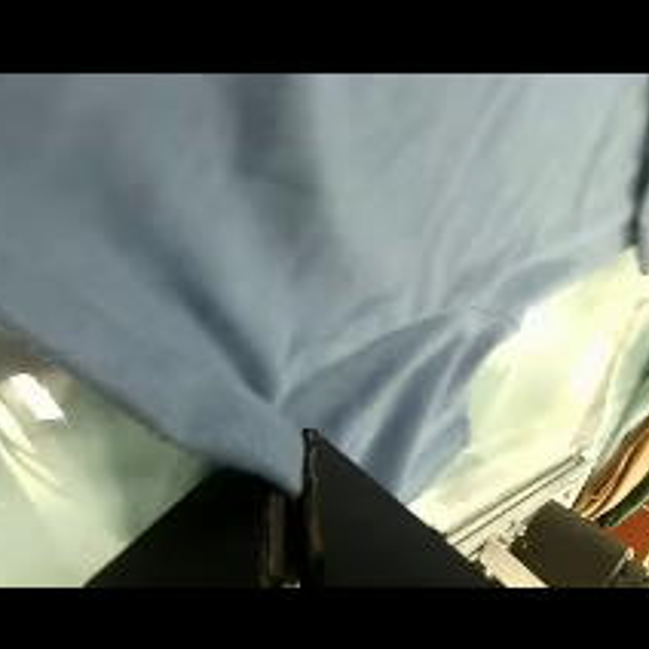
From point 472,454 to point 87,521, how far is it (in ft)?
0.95

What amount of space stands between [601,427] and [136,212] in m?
0.70

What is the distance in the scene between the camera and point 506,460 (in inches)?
19.68

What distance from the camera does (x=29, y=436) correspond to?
15.3 centimetres

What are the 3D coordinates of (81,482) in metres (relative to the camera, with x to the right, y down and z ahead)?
(-0.058, 0.038, 0.173)

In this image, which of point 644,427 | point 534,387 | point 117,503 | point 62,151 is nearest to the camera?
point 62,151

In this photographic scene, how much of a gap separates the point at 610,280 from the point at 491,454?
136 millimetres

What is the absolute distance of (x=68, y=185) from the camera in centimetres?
12.4

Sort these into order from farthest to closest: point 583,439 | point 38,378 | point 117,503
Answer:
point 583,439 > point 117,503 > point 38,378

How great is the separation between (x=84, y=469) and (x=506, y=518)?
42.9 centimetres

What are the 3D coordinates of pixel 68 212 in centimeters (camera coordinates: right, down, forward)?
(-4.4, -1.9, 12.7)

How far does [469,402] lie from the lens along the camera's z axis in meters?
0.38

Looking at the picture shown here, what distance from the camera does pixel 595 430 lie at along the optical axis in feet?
2.39

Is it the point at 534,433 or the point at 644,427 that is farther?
the point at 644,427

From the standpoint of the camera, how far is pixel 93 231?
133mm

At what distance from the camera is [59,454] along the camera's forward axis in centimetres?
16.3

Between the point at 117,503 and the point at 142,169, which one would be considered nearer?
the point at 142,169

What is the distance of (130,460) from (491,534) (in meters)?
0.39

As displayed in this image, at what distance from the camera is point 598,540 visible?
56.7 centimetres

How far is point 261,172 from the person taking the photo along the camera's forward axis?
0.16m

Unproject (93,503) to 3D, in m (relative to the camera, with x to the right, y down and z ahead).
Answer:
(-0.057, 0.045, 0.180)

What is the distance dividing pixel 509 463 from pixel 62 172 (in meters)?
0.45

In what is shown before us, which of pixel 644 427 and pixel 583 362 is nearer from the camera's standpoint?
pixel 583 362
